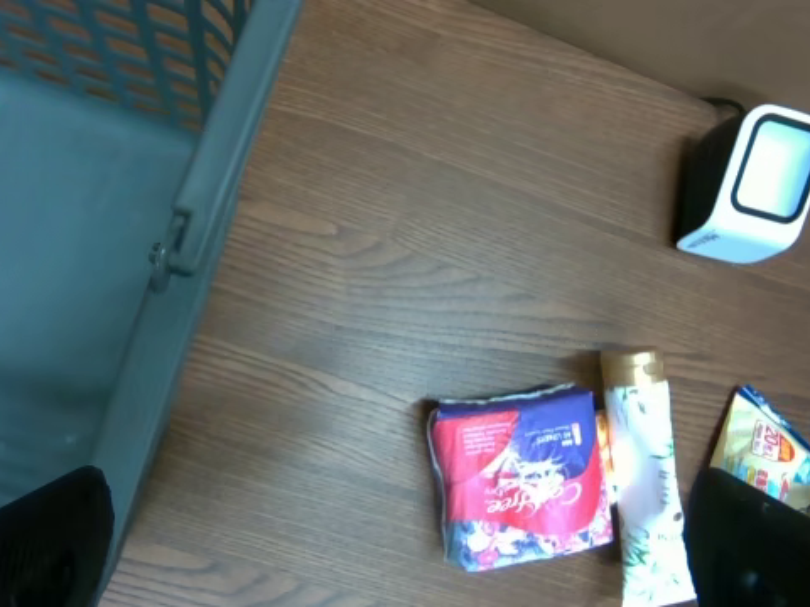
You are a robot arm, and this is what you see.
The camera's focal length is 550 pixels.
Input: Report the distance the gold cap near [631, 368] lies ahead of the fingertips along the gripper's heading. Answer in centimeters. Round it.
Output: 30 cm
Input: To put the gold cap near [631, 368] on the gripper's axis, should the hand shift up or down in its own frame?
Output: down
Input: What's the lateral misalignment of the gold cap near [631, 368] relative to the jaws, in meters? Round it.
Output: 0.20 m right
